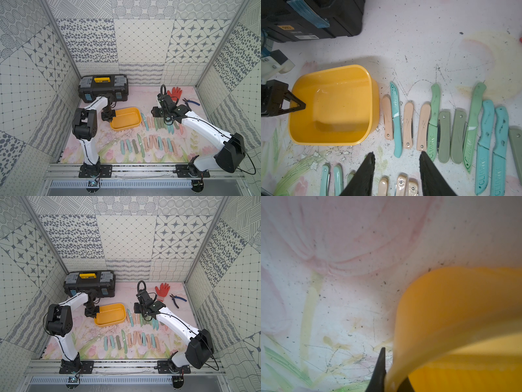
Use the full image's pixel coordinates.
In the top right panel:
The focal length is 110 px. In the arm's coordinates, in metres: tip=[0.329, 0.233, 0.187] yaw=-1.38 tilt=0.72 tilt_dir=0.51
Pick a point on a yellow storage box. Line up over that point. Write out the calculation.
Yellow storage box: at (335, 105)
Going straight down, the gripper lands at: (415, 135)
Gap right in the picture ~ -0.232 m
Gap up in the picture ~ 0.072 m
Picture right, in the arm's axes = (cos(yaw), sin(yaw)) = (cos(-1.38), sin(-1.38)) = (0.190, -0.982)
Picture up, in the arm's axes = (-sin(yaw), cos(yaw)) = (0.982, 0.190)
Move = gap right * picture right + gap up * picture up = -0.232 * (0.190, -0.982) + 0.072 * (0.982, 0.190) = (0.027, 0.242) m
Target = tip + move = (0.329, 0.233) + (0.027, 0.242) = (0.356, 0.475) m
Length of the move = sqrt(0.027**2 + 0.242**2) = 0.244 m
Lined up already (within 0.02 m)? 0.244 >= 0.02, so no
